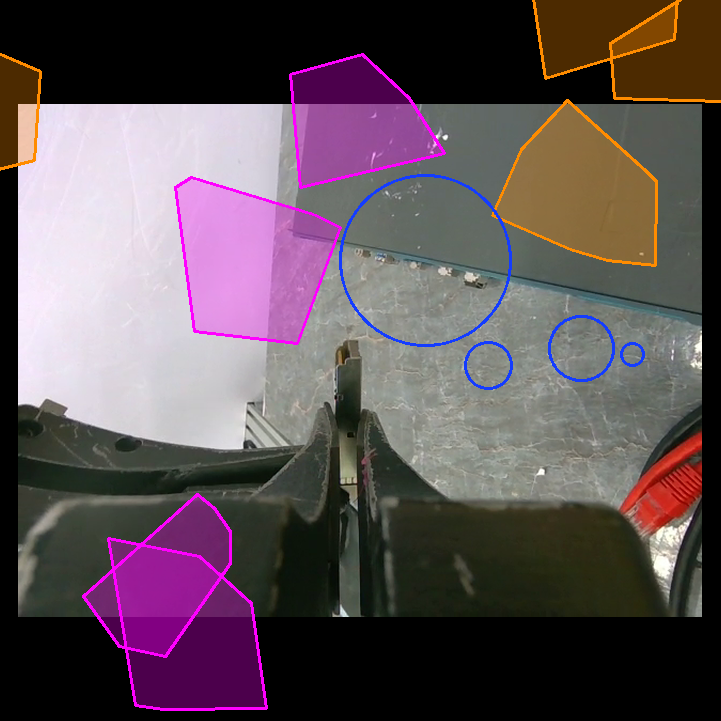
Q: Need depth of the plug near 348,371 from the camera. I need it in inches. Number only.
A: 5.1
